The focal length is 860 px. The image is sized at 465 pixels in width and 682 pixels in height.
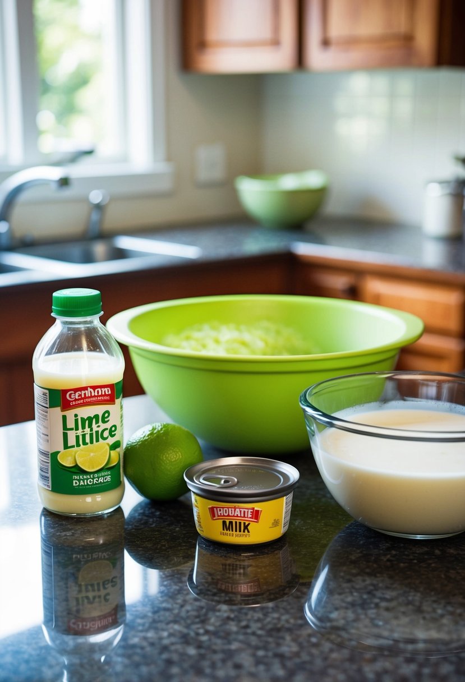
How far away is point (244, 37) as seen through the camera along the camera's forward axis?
9.82 ft

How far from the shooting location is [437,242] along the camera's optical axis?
2.79m

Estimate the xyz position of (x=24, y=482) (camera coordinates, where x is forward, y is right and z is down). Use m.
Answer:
(0.96, -0.23, 0.16)

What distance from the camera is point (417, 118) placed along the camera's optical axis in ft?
10.1

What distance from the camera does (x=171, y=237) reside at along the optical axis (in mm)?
2969

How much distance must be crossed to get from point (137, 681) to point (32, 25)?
2.63 m

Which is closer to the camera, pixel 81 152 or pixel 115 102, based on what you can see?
pixel 81 152

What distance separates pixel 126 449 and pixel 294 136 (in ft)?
9.14

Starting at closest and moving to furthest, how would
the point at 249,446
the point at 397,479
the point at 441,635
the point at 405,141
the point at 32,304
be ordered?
the point at 441,635
the point at 397,479
the point at 249,446
the point at 32,304
the point at 405,141

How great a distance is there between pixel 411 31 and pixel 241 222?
3.54 ft

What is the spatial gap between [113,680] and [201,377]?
0.46 metres

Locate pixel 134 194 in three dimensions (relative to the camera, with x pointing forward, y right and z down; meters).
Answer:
(3.20, -0.37, -0.54)

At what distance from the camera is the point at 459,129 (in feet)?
9.78

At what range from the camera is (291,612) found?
2.23ft

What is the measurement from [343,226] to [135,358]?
218cm

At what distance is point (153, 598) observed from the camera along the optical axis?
71cm

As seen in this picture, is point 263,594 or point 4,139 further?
point 4,139

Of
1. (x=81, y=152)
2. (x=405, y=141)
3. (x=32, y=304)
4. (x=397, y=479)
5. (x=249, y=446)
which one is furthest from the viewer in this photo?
(x=405, y=141)

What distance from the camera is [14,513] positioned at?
0.88 metres

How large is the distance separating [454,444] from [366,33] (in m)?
2.15

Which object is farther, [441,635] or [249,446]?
[249,446]

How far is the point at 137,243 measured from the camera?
2904 mm

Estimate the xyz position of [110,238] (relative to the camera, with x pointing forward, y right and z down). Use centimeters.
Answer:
(303, -43, -36)
